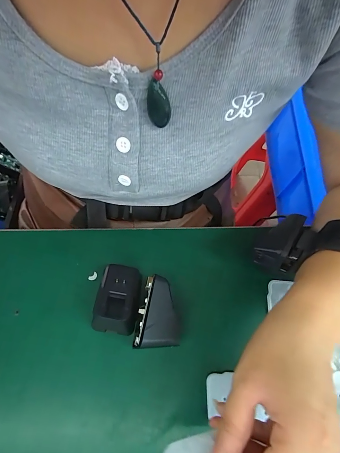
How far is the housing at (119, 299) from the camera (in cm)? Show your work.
Opposite edges: (123, 265), (112, 332)
Real size: about 6.9 cm
Size in the image = sqrt((123 - 112)^2 + (332 - 265)^2) = 68 px
Focal length: about 270 px
Distance from the camera = focal length * real size / size in the image = 270 * 6.9 / 68 = 27.4 cm
